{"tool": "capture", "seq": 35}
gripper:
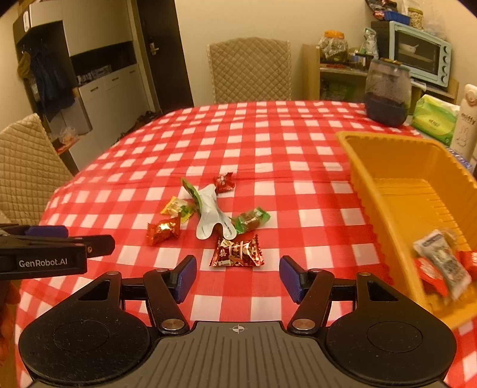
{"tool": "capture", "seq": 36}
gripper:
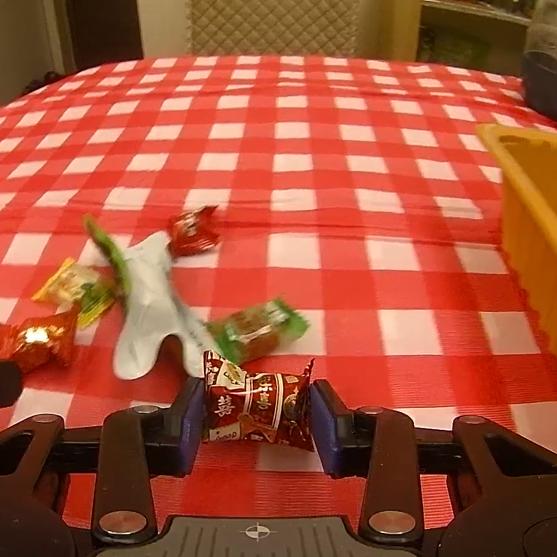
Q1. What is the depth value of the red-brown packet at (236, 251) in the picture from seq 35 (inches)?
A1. approx. 8.6 inches

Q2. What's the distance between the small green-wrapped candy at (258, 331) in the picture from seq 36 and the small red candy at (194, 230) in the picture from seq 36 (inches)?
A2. approx. 3.1 inches

